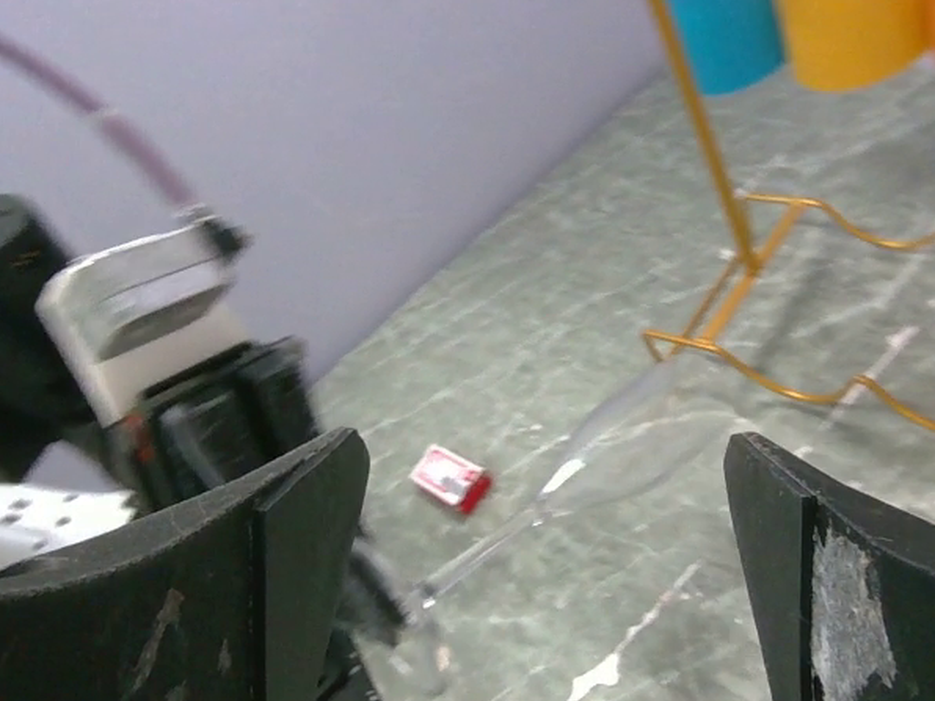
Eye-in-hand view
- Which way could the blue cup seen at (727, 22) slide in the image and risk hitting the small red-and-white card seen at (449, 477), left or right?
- Left
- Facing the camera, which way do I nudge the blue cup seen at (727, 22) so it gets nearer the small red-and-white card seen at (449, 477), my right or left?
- Right
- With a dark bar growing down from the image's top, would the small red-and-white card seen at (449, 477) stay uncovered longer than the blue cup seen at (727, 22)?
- Yes
